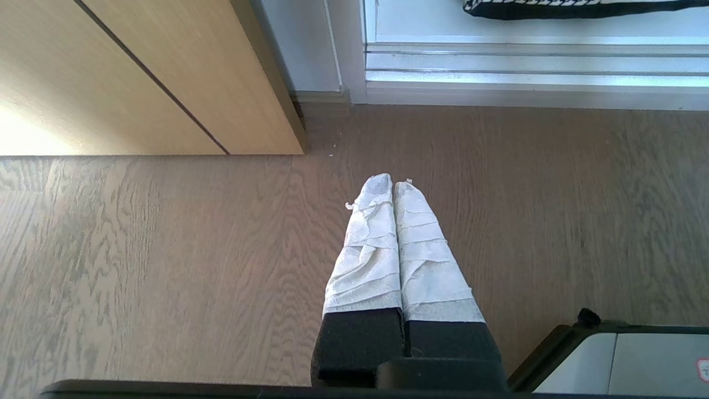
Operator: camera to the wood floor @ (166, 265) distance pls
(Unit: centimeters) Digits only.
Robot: 68.2
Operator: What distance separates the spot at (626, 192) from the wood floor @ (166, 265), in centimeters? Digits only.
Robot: 88.6
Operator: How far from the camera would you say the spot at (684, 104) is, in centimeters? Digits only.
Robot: 71.0
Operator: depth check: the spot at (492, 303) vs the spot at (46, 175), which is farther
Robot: spot at (46, 175)
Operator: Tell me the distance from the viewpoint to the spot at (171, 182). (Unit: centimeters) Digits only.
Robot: 73.0
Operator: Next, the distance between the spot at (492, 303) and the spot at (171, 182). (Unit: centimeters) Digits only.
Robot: 65.9
